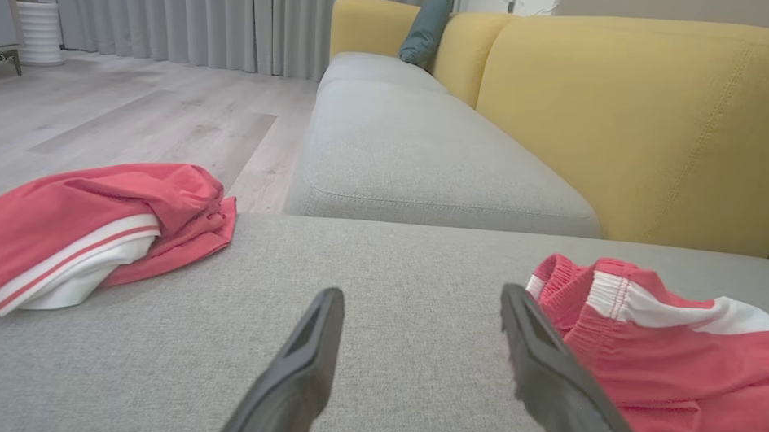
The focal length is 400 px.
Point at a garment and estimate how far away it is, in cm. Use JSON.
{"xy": [56, 239], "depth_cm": 26.6}
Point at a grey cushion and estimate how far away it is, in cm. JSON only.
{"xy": [407, 159], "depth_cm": 71.3}
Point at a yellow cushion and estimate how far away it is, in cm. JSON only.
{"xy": [683, 115], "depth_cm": 62.7}
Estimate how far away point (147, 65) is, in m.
2.930
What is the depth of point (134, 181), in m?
0.305
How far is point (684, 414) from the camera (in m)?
0.214
